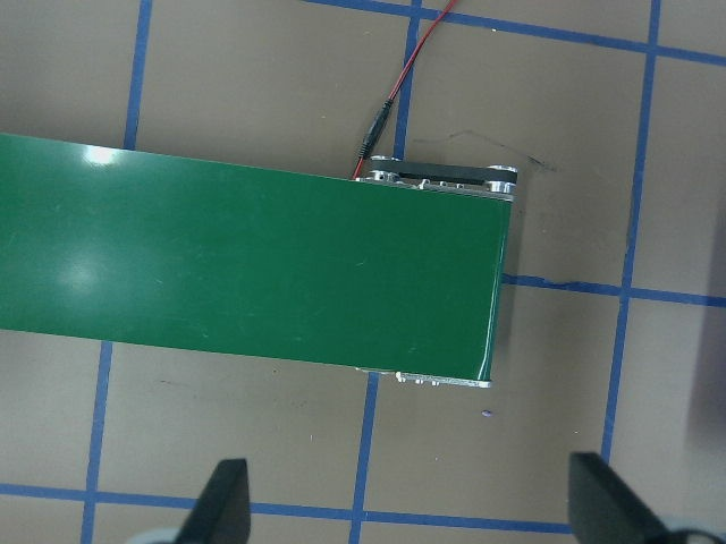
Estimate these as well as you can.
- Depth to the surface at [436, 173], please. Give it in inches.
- 17.1 in or so.
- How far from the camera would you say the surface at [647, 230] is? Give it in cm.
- I'd say 51.4 cm.
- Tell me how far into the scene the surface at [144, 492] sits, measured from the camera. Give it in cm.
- Close to 47.9 cm.
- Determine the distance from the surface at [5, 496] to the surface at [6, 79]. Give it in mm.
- About 372 mm apart.
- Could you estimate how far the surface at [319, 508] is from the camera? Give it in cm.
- Estimated at 49.3 cm.
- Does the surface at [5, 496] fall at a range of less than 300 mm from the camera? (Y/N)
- N
